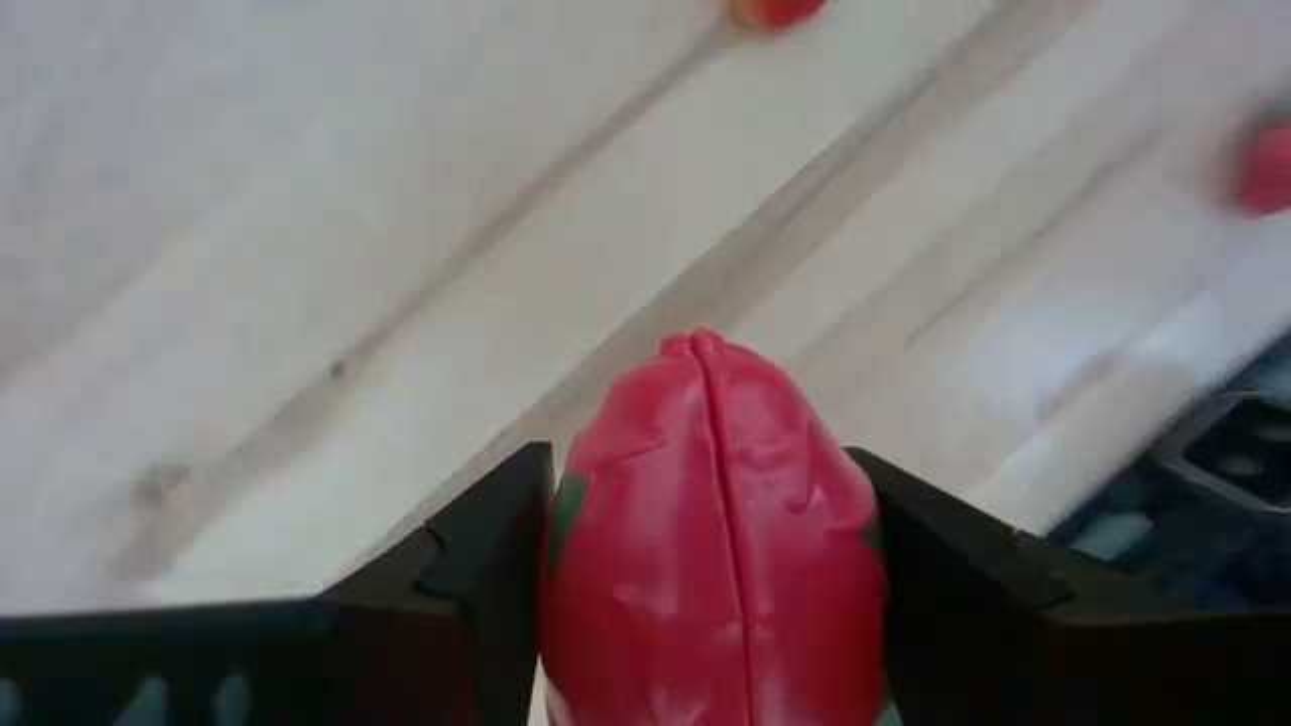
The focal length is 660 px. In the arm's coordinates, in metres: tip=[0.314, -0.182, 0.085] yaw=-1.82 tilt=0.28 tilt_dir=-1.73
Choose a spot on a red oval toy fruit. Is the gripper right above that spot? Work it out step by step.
Red oval toy fruit: pixel (715, 583)
Going straight down, the gripper lands at: (711, 483)
Offset right in the image ≈ -0.012 m
Offset up in the image ≈ 0.006 m, ignoring height (the point only appears below the landing spot because of the viewpoint)
Image right, in the arm's axes = (cos(yaw), sin(yaw)) = (cos(-1.82), sin(-1.82)) = (-0.247, -0.969)
Image up, in the arm's axes = (-sin(yaw), cos(yaw)) = (0.969, -0.247)
Move = offset right * image right + offset up * image up = -0.012 * (-0.247, -0.969) + 0.006 * (0.969, -0.247) = (0.009, 0.010) m
Goal = tip + move = (0.314, -0.182) + (0.009, 0.010) = (0.323, -0.172) m
Length of the move = sqrt(0.009^2 + 0.010^2) = 0.013 m
Lined up (within 0.02 m)? 0.013 < 0.02, so yes
